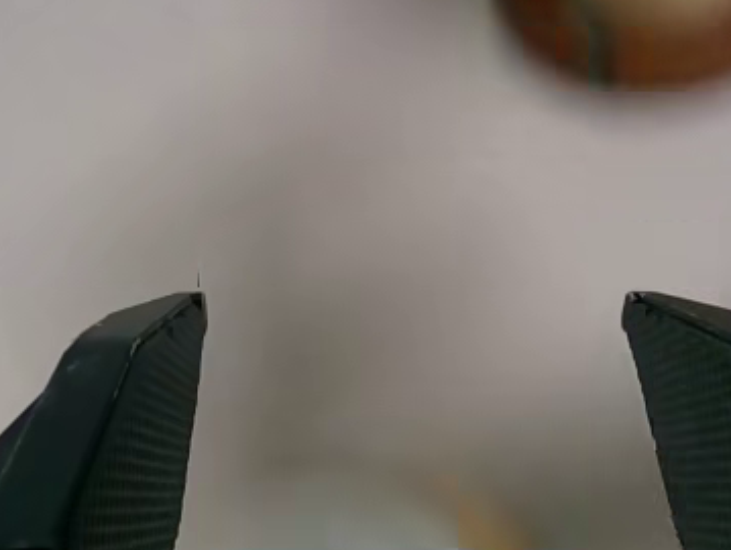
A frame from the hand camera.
the spot at (495, 11) depth (from camera):
10.5 inches
direct distance the spot at (192, 335)–the spot at (70, 426):
1.2 inches
the spot at (147, 404) camera depth:
3.0 inches
the spot at (70, 426) observed depth:
2.6 inches
distance camera to the spot at (192, 335):
3.8 inches
the spot at (149, 326) depth (from camera):
3.2 inches
